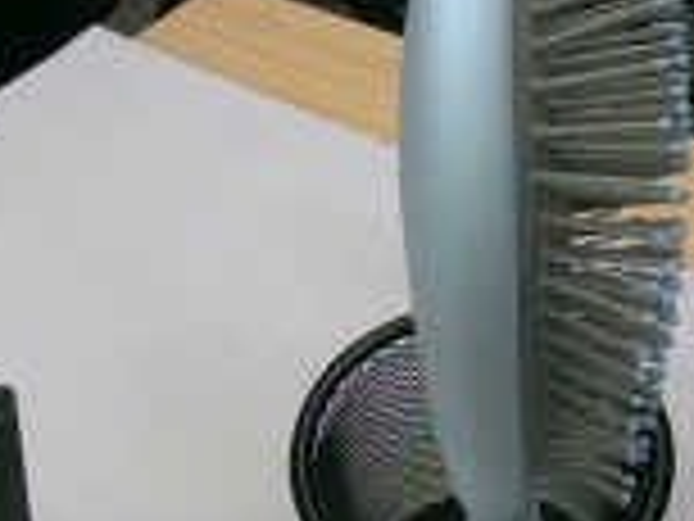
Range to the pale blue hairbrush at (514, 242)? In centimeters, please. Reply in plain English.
The range from the camera to the pale blue hairbrush at (514, 242) is 13.4 centimeters.

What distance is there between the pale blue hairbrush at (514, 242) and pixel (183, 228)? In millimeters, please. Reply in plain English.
distance from the pale blue hairbrush at (514, 242) to pixel (183, 228) is roughly 321 millimeters

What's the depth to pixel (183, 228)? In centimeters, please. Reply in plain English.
In camera coordinates, pixel (183, 228) has a depth of 44.1 centimeters.

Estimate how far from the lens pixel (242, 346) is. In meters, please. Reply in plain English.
Pixel (242, 346) is at a depth of 0.388 meters.

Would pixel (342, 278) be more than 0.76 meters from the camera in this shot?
No

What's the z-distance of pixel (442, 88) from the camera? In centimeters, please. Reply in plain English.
Pixel (442, 88) is at a depth of 12.7 centimeters.

